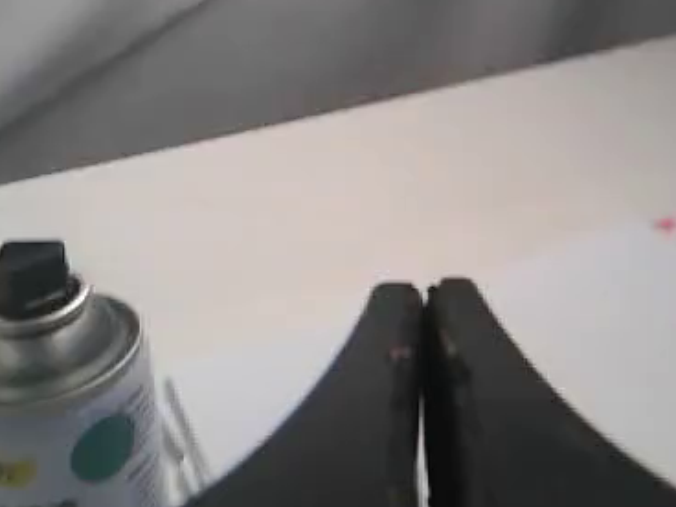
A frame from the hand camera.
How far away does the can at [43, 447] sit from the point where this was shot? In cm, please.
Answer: 27.3cm
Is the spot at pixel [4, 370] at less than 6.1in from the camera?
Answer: No
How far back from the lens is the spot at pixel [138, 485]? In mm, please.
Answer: 299mm
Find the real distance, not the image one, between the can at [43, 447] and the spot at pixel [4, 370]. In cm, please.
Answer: 2.4cm
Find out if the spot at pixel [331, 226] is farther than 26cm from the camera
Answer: Yes
